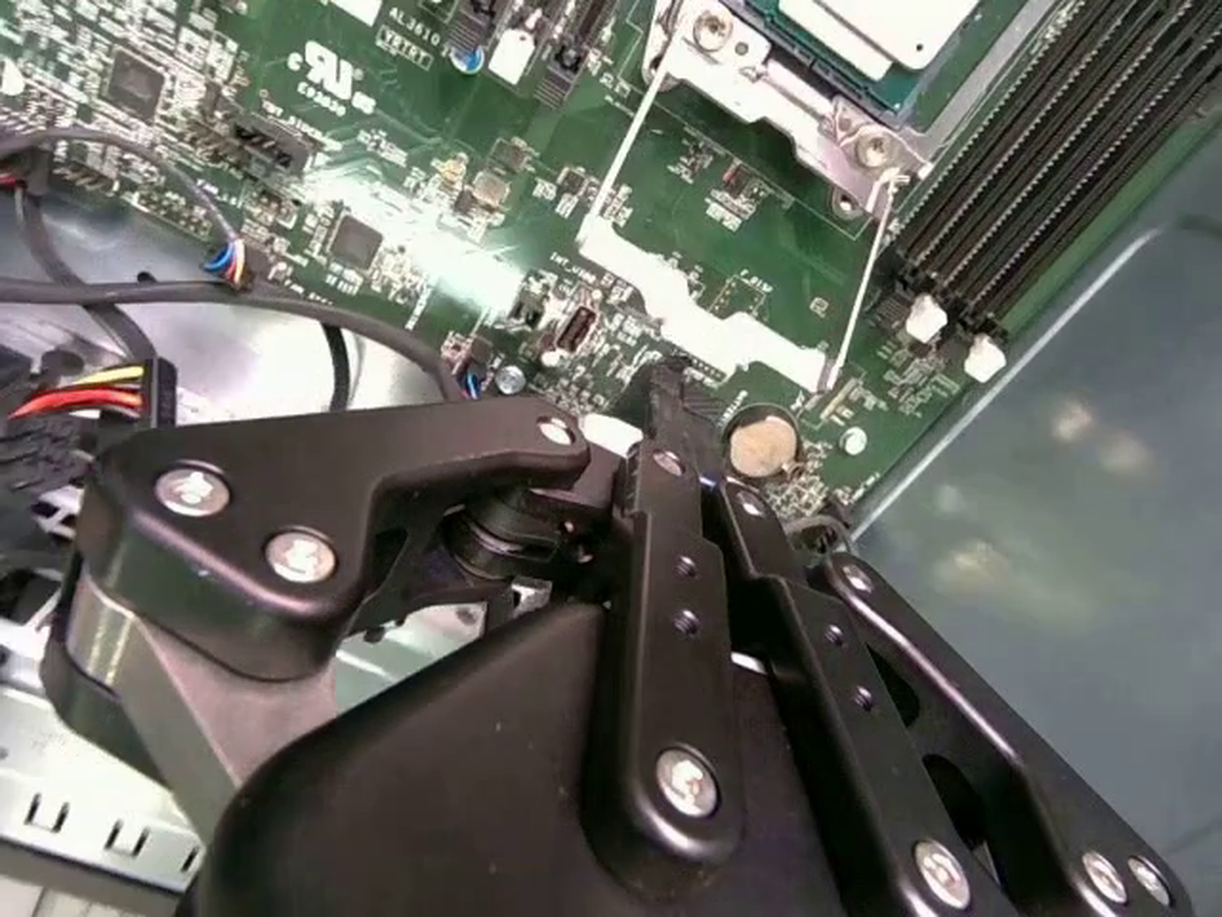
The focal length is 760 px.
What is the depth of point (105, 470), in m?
0.069
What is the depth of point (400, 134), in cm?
17.9
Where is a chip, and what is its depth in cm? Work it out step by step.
Location: (134, 86)
Edge pixels: (123, 107), (145, 63)
Size in the image = √((145 − 123)² + (107 − 63)²) = 49 px
Real size ≈ 1.2 cm
Distance = focal length × real size ÷ size in the image = 760 × 1.2 ÷ 49 = 18.6 cm
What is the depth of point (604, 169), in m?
0.183
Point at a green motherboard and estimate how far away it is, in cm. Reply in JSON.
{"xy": [417, 195], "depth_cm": 18.7}
